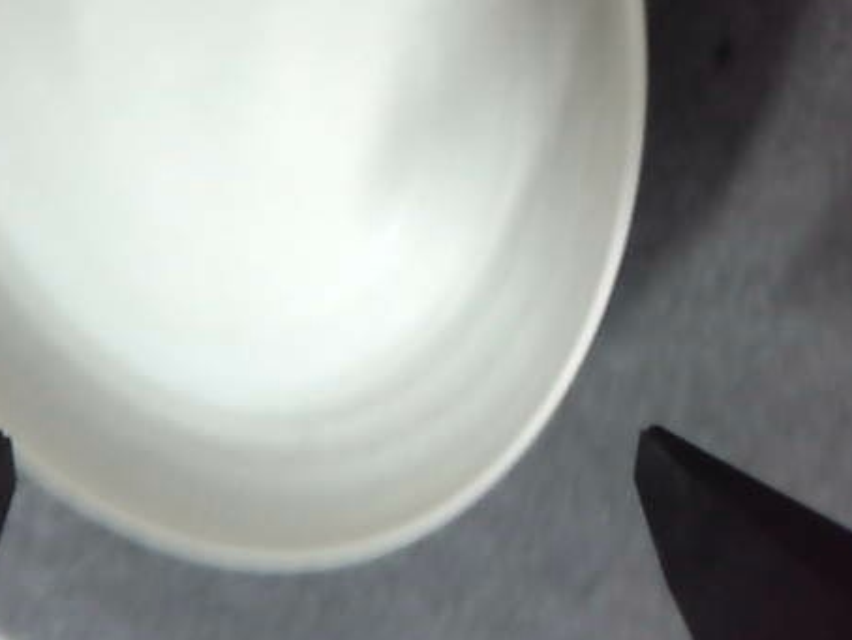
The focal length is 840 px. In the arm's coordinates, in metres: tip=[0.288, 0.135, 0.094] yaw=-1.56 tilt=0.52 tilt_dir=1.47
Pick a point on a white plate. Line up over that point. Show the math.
White plate: pixel (237, 143)
Where the gripper would land: (479, 317)
Error right in the picture ≈ -0.058 m
Error up in the picture ≈ 0.031 m
Picture right, in the arm's axes = (cos(yaw), sin(yaw)) = (cos(-1.56), sin(-1.56)) = (0.011, -1.000)
Picture up, in the arm's axes = (-sin(yaw), cos(yaw)) = (1.000, 0.011)
Move = error right × picture right + error up × picture up = -0.058 × (0.011, -1.000) + 0.031 × (1.000, 0.011) = (0.030, 0.058) m
Target = tip + move = (0.288, 0.135) + (0.030, 0.058) = (0.318, 0.193) m
Distance to move = √(0.030² + 0.058²) = 0.065 m
Lined up before moving (within 0.02 m)? 0.065 ≥ 0.02, so no
